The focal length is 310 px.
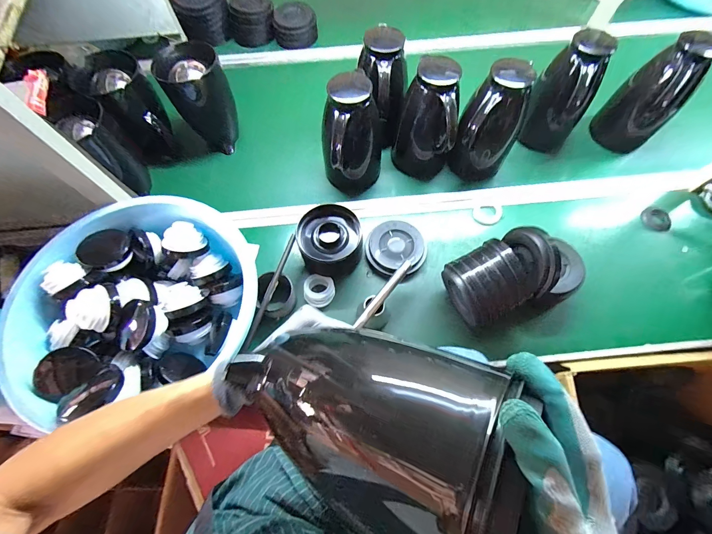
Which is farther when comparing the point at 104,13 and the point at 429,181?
the point at 104,13

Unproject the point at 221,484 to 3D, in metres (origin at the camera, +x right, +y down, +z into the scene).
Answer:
(-0.204, 0.331, 0.470)

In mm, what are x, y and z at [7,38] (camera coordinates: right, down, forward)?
(-549, -360, 487)

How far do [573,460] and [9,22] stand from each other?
900mm

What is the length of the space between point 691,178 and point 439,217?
56.5 centimetres

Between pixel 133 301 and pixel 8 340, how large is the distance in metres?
0.20

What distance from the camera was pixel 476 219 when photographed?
2.233 ft

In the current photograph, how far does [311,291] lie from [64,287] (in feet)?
1.29

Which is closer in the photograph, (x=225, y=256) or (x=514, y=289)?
(x=514, y=289)

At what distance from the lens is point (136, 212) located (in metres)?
0.56

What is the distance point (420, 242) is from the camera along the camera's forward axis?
24.65 inches

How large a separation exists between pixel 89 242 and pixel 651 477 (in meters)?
1.16

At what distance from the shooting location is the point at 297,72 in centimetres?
72.5

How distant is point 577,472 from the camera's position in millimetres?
163

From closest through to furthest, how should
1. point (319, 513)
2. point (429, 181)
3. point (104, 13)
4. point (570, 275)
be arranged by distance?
point (319, 513), point (570, 275), point (429, 181), point (104, 13)

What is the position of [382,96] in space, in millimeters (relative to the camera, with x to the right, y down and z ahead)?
(50, -328, 594)

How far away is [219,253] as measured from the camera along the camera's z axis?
58.5cm

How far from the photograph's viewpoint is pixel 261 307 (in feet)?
1.77

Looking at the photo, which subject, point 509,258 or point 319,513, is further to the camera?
point 509,258

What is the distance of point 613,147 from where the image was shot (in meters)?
0.77

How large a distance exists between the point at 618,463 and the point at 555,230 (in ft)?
1.42

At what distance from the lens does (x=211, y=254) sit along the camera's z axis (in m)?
0.58

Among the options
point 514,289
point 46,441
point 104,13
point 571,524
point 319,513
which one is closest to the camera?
point 571,524
